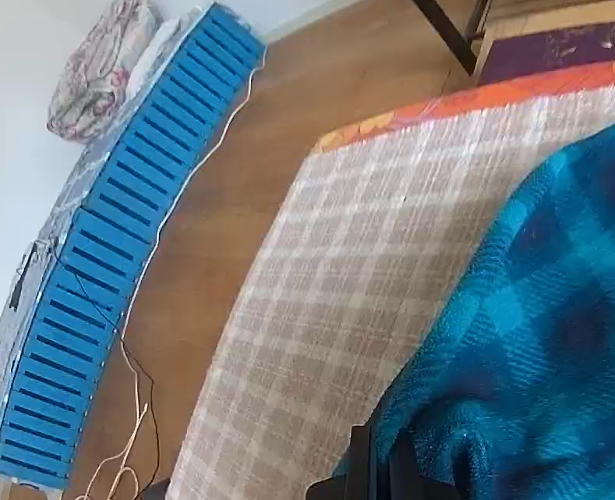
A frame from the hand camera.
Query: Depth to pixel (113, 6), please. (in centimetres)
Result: Roughly 167.5 cm.
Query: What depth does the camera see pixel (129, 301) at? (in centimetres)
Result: Roughly 150.0 cm from the viewpoint.
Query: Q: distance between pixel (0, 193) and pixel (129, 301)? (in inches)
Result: It's about 47.4 in.
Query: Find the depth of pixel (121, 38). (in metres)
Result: Roughly 1.653 m from the viewpoint.
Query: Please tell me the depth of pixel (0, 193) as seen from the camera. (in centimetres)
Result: Looks like 204.0 cm.
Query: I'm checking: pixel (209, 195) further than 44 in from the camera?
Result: Yes.
